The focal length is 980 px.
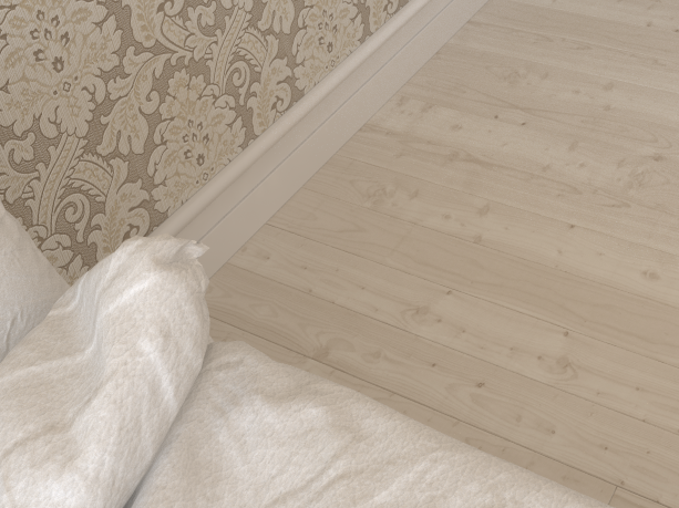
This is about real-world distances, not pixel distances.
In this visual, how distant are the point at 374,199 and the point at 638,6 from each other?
856 mm

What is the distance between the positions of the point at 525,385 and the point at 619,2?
1139mm

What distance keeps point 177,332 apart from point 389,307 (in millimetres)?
843

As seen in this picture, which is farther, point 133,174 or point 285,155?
point 285,155

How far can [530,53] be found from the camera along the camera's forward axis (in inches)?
81.2

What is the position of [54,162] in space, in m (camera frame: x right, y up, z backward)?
(-0.38, 0.12, -1.34)

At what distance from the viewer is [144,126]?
146cm

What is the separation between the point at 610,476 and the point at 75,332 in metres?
0.78

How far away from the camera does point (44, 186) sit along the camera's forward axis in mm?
1336

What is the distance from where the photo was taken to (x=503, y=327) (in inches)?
59.2

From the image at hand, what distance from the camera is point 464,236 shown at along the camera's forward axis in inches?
65.6

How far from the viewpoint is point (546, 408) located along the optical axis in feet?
4.53

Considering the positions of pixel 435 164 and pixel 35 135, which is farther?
pixel 435 164

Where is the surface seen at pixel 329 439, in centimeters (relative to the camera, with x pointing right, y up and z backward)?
(-1, -15, -79)

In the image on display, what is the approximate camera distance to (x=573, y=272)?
1566 millimetres

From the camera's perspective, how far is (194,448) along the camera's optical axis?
0.78 metres

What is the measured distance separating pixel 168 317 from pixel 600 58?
1.51 metres

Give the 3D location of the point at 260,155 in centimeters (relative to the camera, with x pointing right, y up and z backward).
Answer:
(-13, 17, -168)

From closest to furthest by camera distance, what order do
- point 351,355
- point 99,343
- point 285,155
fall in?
point 99,343, point 351,355, point 285,155

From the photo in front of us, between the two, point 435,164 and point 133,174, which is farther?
point 435,164

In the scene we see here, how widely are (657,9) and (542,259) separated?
0.86m

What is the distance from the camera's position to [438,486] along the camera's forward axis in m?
0.74

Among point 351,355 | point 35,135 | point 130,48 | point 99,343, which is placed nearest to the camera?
point 99,343
